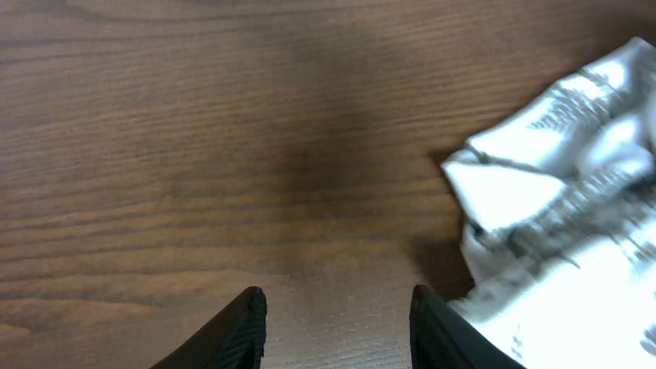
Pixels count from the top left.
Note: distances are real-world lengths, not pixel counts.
- point (209,97) / point (139,195) distance: 3.3 inches
- point (180,31) / point (25,86) distance: 4.7 inches
- deeper object, point (448,173) vs point (97,38): Point (97,38)
- estimated depth of point (139,195): 8.7 inches
